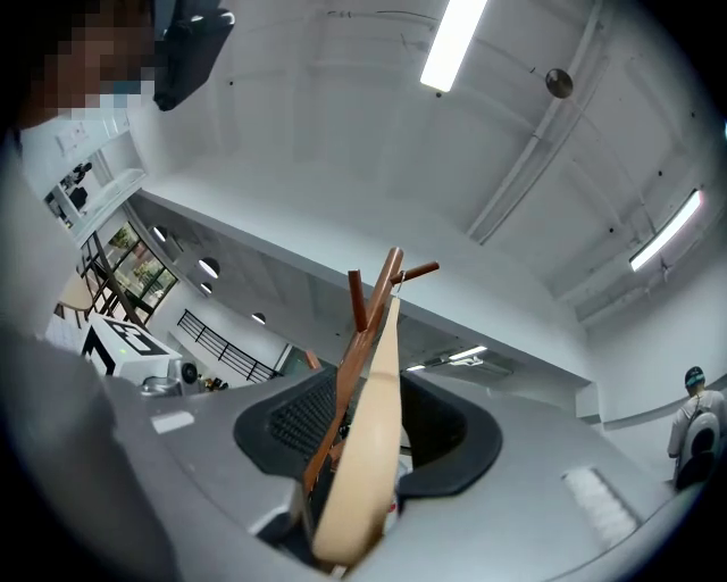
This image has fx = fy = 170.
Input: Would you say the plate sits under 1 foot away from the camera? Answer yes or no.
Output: I don't see the plate anywhere in the frame.
